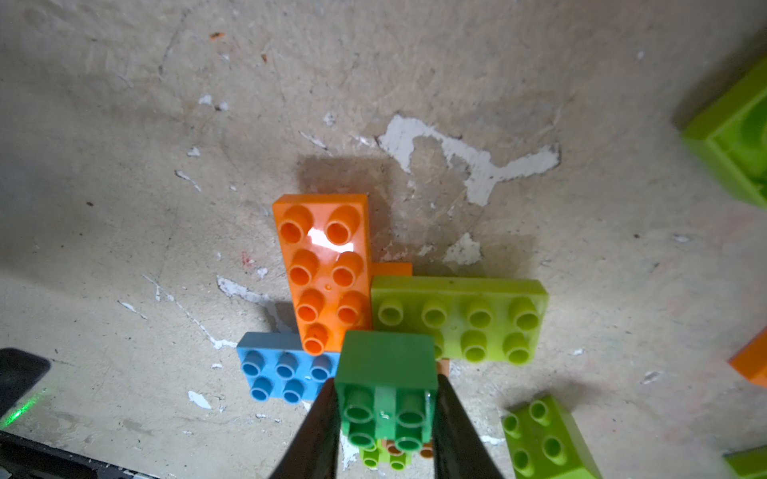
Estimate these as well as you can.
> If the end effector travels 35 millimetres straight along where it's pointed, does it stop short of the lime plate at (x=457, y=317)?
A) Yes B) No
B
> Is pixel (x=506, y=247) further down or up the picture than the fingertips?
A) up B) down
A
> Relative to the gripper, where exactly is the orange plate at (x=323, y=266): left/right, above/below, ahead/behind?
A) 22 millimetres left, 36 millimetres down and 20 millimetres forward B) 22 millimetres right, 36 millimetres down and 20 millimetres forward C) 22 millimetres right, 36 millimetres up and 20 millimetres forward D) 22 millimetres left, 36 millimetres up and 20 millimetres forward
D
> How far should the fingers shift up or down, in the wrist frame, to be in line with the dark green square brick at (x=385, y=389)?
12 millimetres up
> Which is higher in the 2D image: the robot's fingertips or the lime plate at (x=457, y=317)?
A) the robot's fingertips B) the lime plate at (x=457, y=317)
B
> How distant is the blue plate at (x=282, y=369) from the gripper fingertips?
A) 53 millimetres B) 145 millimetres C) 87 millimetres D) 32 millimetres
A
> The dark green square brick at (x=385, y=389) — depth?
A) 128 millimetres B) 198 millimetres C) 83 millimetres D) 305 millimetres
C
